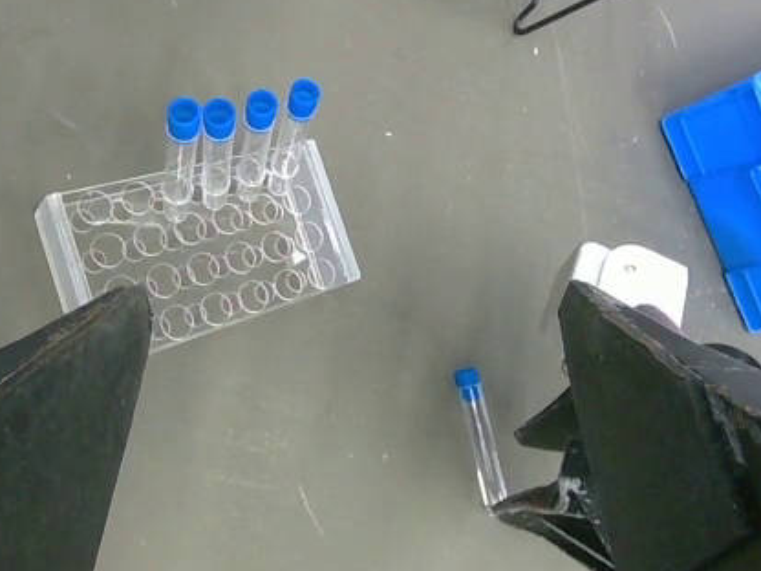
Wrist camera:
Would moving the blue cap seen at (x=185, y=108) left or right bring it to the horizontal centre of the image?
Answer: right
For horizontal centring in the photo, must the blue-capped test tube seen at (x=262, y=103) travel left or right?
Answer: right
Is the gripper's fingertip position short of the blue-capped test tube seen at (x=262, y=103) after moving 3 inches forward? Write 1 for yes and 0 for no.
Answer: 1
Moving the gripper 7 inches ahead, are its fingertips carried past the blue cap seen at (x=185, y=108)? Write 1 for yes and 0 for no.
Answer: 1
